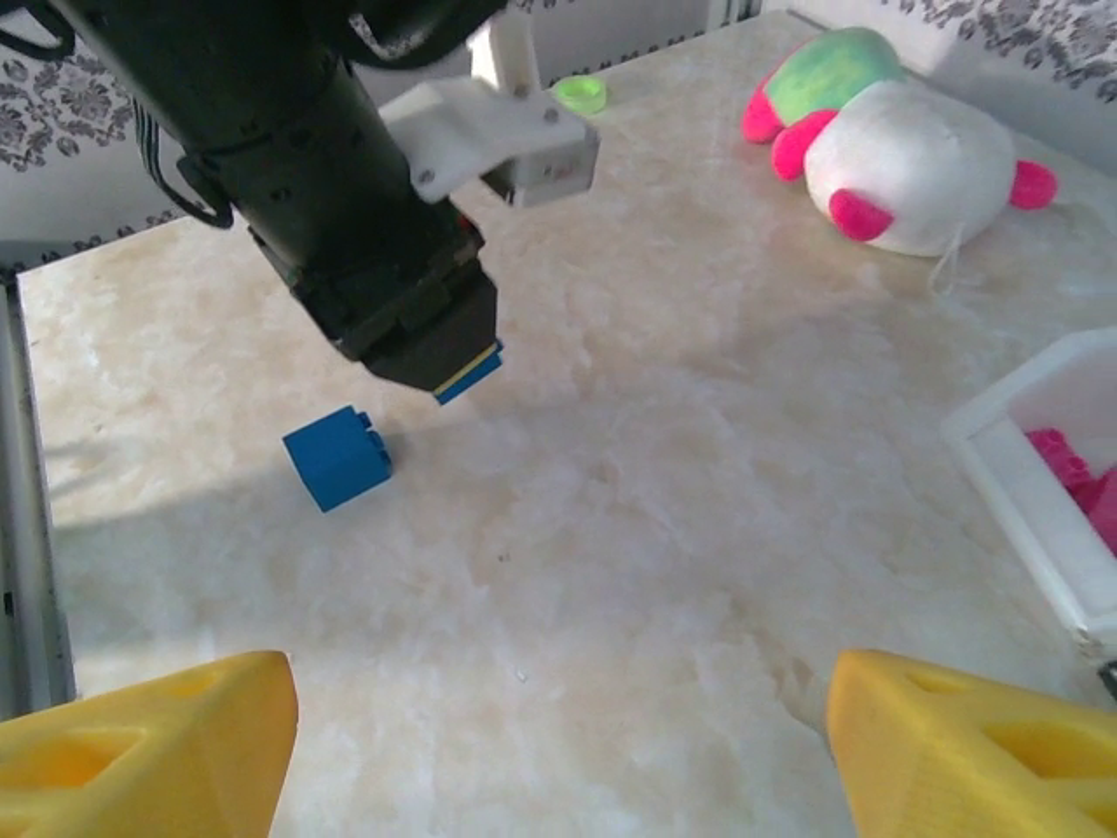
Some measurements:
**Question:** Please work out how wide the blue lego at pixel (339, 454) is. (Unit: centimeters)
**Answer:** 4.2

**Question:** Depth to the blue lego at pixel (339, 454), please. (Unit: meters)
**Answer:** 0.336

